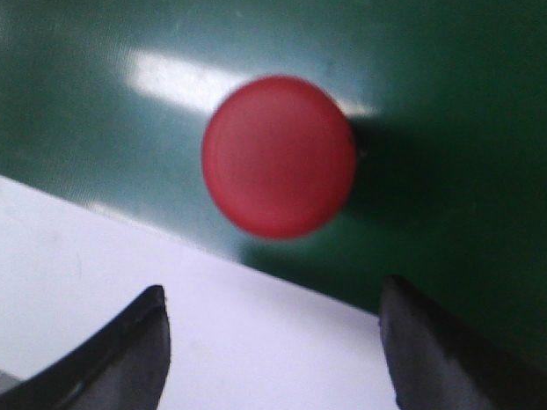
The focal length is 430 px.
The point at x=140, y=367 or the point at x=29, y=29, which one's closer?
point at x=140, y=367
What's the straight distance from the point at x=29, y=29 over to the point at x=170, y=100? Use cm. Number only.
7.1
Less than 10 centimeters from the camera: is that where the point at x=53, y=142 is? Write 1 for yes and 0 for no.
0
